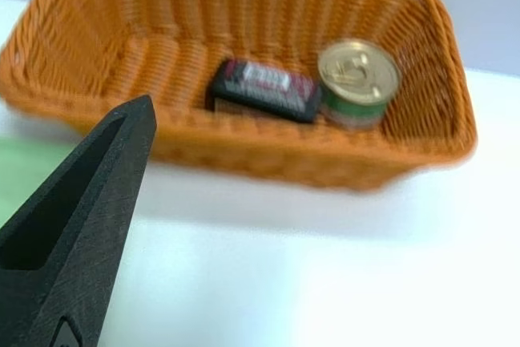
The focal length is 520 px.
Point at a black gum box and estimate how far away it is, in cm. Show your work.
Position in the image: (252, 89)
Edges: (210, 83), (320, 97)
Size in the image = √((320 − 210)² + (97 − 83)²) = 111 px
Actual size ≈ 7.8 cm
Depth = focal length × actual size / size in the image = 520 × 7.8 / 111 = 36.5 cm
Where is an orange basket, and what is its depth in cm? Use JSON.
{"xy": [156, 5], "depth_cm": 43.5}
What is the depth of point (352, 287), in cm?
34.2
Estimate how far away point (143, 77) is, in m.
0.416
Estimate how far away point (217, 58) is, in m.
0.447
